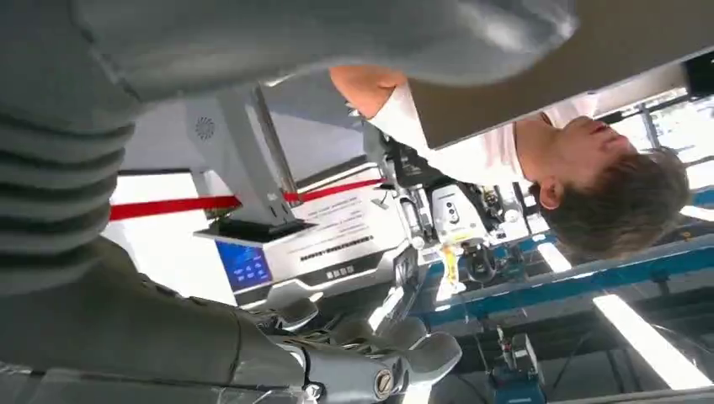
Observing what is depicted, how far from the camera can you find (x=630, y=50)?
26.7 cm

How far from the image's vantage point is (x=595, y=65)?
10.81 inches

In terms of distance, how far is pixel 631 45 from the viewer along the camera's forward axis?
0.267m

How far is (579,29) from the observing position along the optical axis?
282 millimetres

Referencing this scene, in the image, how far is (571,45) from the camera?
283 millimetres
